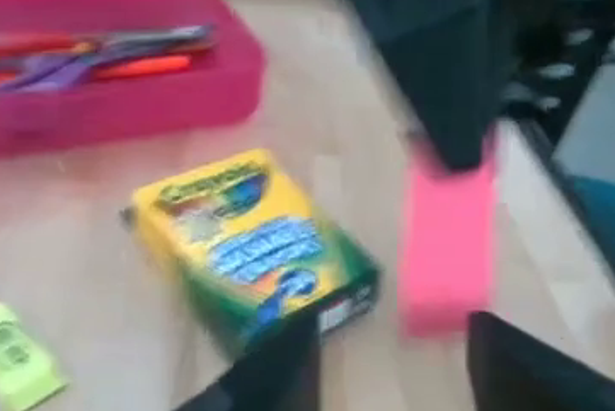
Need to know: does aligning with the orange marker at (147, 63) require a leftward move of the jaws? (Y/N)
Y
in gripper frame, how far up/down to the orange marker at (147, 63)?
up by 42 millimeters
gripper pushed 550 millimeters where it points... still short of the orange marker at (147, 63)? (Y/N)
N
